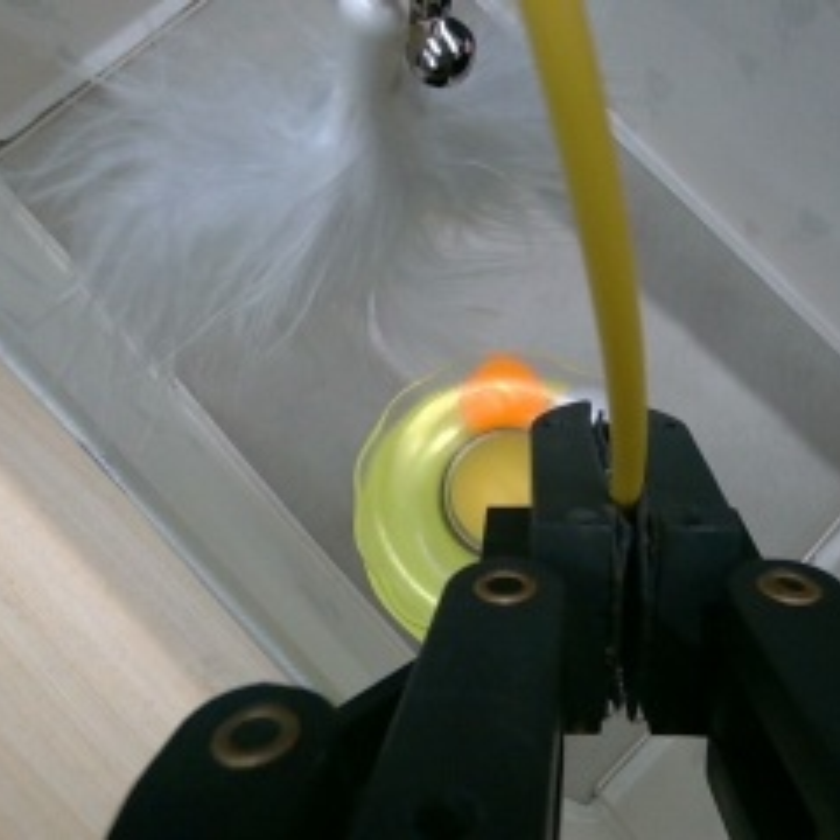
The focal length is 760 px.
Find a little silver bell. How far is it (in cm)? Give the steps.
Location: (439, 50)
Edge pixels: (407, 43), (474, 43)
Span in the image = 474 - 407 = 67 px
Real span ≈ 3.6 cm
Distance from the camera = focal length * real span / span in the image = 760 * 3.6 / 67 = 40.8 cm
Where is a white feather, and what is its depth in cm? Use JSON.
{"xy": [229, 194], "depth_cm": 40.2}
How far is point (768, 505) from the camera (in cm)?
38.9
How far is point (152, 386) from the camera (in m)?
0.380
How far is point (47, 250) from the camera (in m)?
0.390
